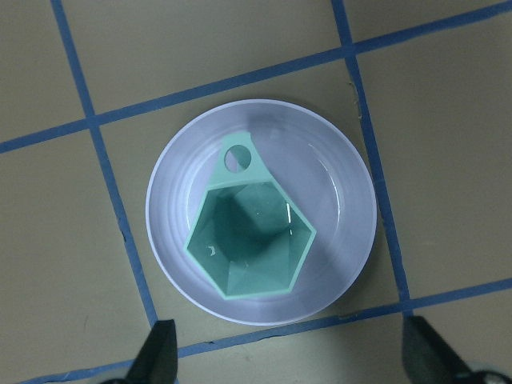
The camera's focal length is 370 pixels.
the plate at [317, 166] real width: 20.0 centimetres
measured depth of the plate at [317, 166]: 33.2 centimetres
